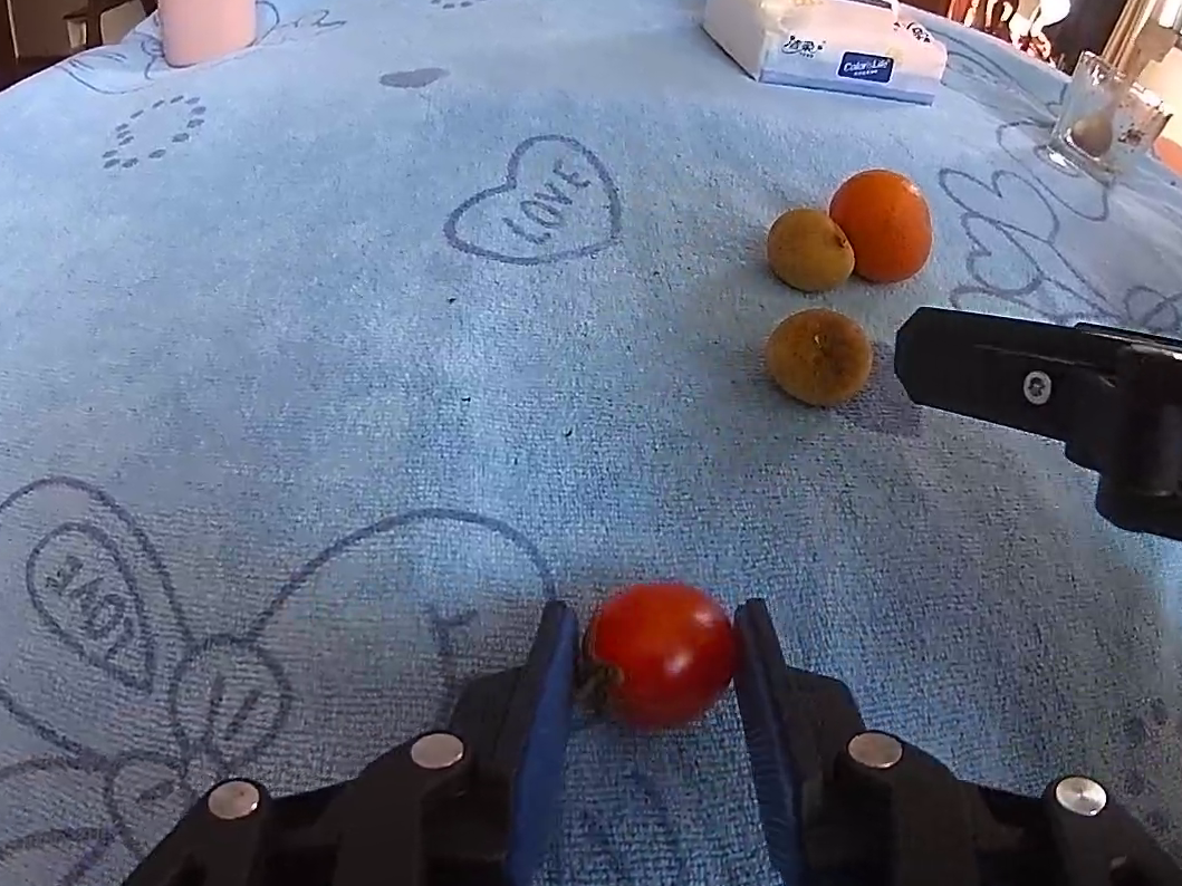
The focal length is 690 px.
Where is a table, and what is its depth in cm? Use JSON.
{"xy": [328, 335], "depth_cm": 17.0}
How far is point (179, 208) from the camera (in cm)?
19.3
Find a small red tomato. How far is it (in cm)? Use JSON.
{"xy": [663, 655], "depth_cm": 10.9}
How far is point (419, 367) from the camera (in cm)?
16.8
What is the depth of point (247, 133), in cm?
22.8
